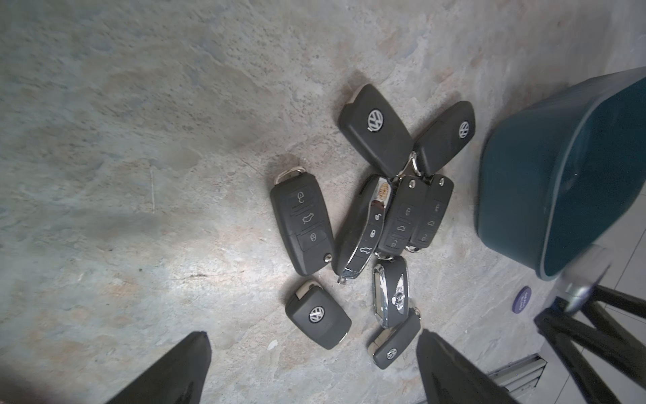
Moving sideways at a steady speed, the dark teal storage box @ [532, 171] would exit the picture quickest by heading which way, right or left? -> Right.
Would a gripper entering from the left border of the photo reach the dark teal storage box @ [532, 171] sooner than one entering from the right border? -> No.
